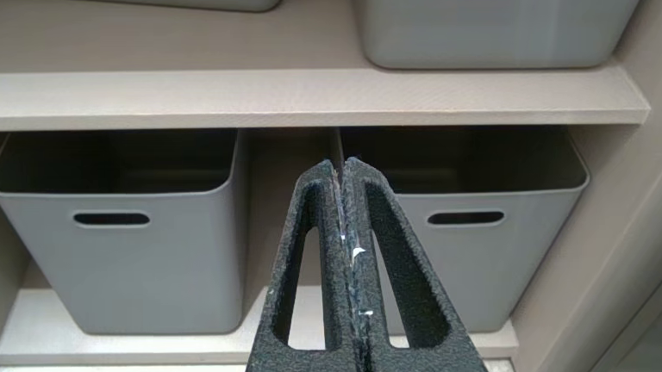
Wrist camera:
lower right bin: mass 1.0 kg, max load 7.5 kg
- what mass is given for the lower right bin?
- 1.0 kg
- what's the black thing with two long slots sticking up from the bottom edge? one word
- Gripper
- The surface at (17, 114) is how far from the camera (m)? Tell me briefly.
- The depth of the surface at (17, 114) is 0.466 m.
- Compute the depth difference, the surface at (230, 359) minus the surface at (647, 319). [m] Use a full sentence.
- Seen from the camera, the surface at (230, 359) lies further off than the surface at (647, 319) by about 0.190 m.
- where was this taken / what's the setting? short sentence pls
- It's a pale shelving unit used for storage.
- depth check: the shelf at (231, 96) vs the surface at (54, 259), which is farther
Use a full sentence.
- Between the shelf at (231, 96) and the surface at (54, 259), the one lying at greater depth is the surface at (54, 259).
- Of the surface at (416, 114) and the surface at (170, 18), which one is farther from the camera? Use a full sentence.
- Comparing the surface at (416, 114) and the surface at (170, 18), the more distant object is the surface at (170, 18).
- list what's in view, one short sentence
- There are several grey bins, pale shelves and a black gripper.
